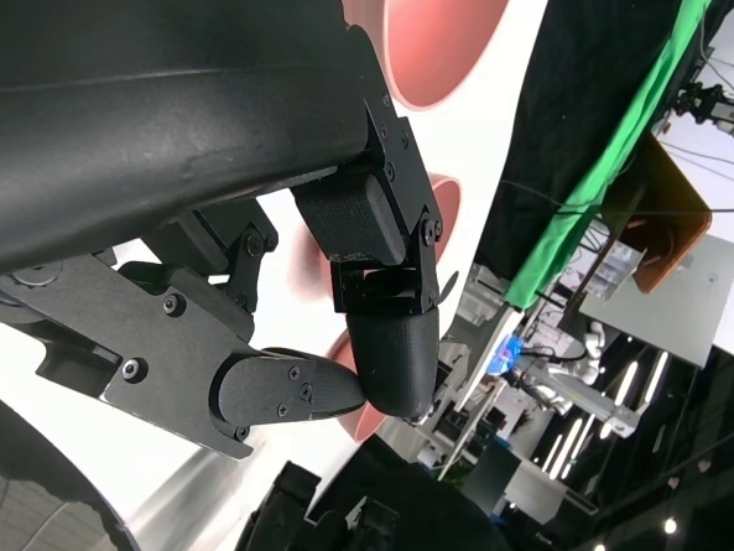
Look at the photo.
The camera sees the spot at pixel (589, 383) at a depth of 2.8 m.
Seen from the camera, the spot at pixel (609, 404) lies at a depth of 2.7 m.
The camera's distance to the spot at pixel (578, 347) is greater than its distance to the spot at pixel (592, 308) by 1.6 m.
